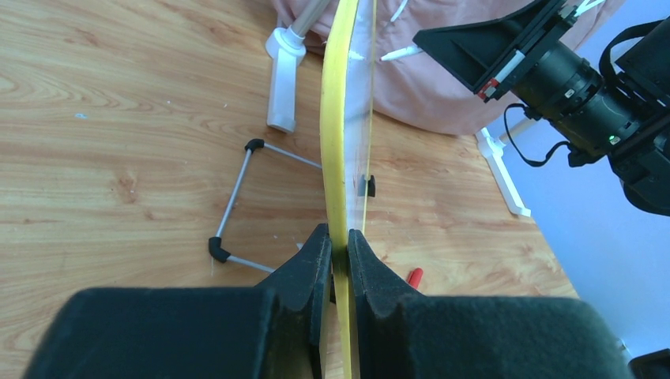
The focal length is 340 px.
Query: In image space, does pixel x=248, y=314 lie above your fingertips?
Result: no
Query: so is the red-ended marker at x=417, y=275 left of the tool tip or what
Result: no
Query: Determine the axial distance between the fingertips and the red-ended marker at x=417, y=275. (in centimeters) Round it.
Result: 11cm
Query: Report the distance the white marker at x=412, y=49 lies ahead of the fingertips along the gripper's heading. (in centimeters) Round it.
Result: 25cm
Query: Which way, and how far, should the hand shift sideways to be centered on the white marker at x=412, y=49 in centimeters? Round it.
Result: right by 7cm
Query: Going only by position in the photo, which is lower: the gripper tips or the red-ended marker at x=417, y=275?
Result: the red-ended marker at x=417, y=275
